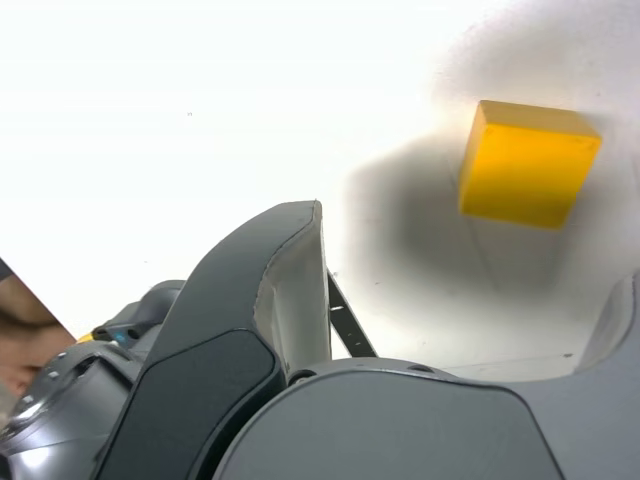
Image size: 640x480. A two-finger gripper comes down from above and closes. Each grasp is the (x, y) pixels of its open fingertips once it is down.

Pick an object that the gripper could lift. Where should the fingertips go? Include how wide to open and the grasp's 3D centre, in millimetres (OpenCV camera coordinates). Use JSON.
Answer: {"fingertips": [[420, 172], [628, 113]], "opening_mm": 84, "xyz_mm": [88, -42, 174]}

